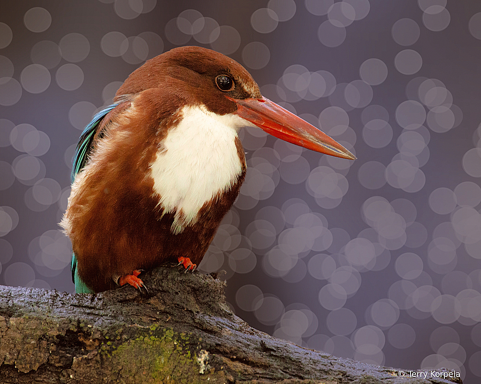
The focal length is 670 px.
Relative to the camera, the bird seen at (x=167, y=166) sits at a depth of 34.0 cm.
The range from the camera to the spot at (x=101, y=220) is 34.6 cm.
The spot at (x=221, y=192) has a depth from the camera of 35.6 cm.
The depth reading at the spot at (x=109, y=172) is 34.1 cm.
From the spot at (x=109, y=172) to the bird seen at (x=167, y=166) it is 3.0 cm.
